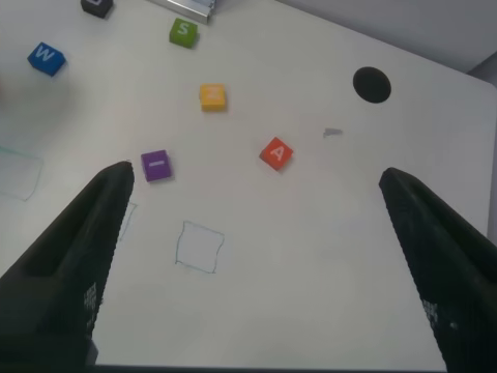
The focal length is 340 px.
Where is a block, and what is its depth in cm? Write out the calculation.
Location: (276, 153)
Opposite edges: (267, 145), (287, 163)
Size in pixels = sqrt((287 - 267)**2 + (163 - 145)**2) = 27 px
True size ~ 3.3 cm
Depth = focal length * true size / size in pixels = 340 * 3.3 / 27 = 41.6 cm
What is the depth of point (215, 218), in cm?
40.1
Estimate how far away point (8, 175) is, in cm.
37.8
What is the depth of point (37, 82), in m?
0.410
